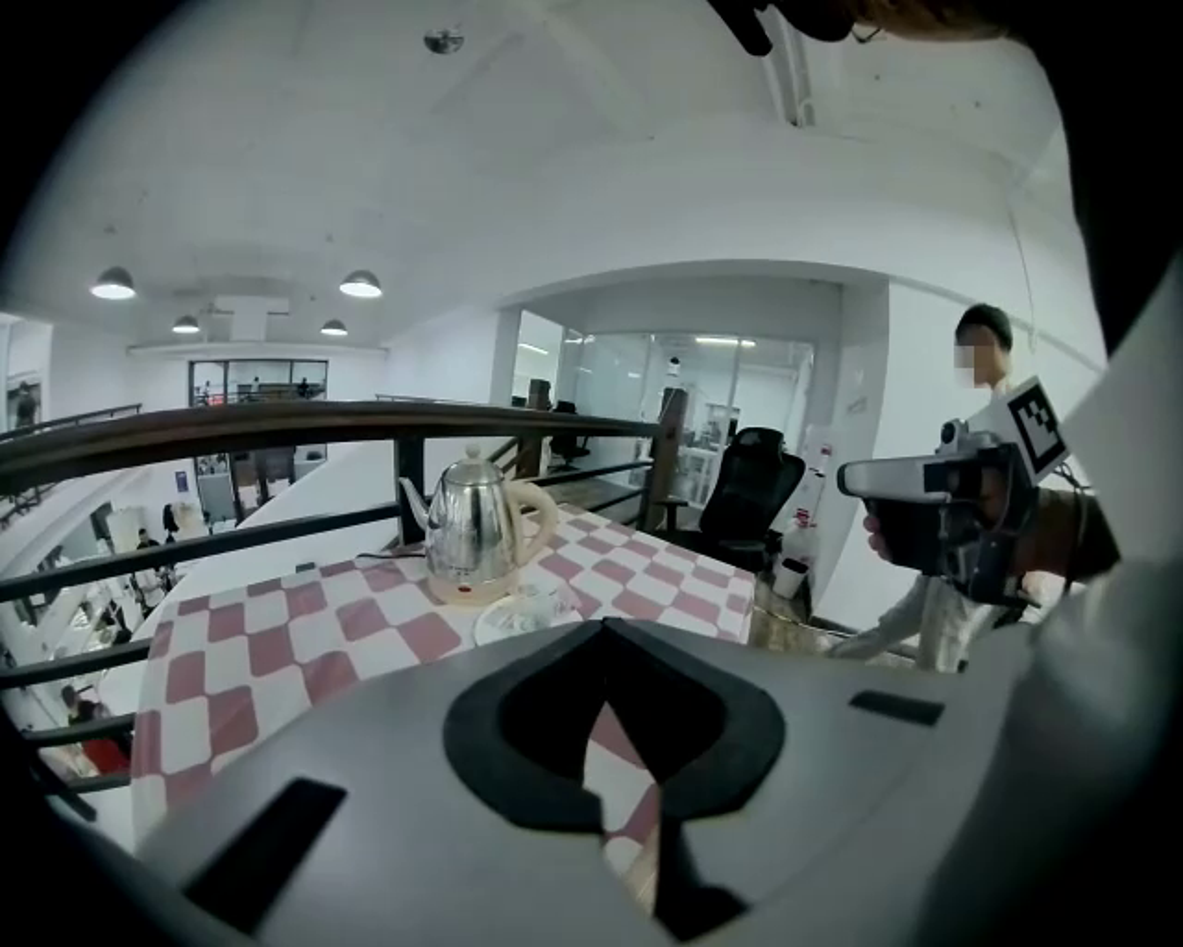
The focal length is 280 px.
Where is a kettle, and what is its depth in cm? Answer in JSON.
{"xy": [474, 544], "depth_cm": 38.3}
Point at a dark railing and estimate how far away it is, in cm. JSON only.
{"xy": [514, 422], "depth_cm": 76.8}
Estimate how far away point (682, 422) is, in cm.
189.1
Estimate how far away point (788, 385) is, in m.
2.966
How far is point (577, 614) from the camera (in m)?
0.399
